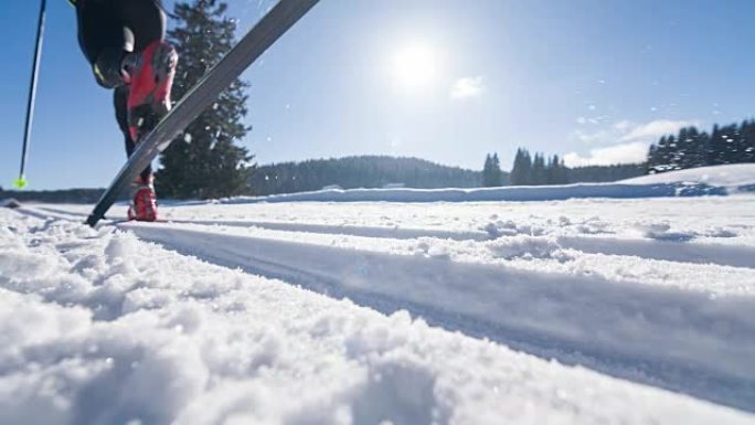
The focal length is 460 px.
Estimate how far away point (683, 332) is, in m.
0.56
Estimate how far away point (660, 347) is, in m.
0.56
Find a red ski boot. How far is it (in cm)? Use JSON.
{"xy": [149, 87], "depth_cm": 124.5}
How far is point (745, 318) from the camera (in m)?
0.56
